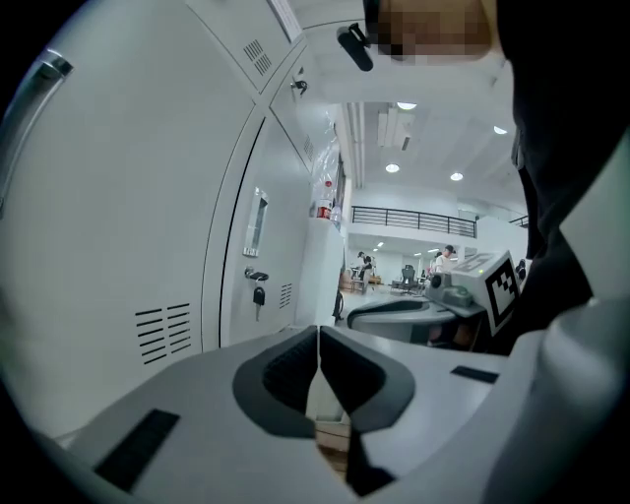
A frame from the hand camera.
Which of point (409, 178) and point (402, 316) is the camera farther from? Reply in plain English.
In this photo, of point (409, 178) and point (402, 316), the more distant one is point (409, 178).
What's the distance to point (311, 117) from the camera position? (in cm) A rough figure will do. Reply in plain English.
Looking through the camera, point (311, 117) is about 41 cm away.
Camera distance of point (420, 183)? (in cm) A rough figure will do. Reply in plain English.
Point (420, 183) has a depth from the camera of 566 cm.
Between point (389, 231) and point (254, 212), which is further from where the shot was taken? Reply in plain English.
Ranking point (254, 212) and point (389, 231) by depth, the farther comes out as point (389, 231).
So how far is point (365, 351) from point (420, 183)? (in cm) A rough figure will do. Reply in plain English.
Point (365, 351) and point (420, 183) are 805 cm apart.
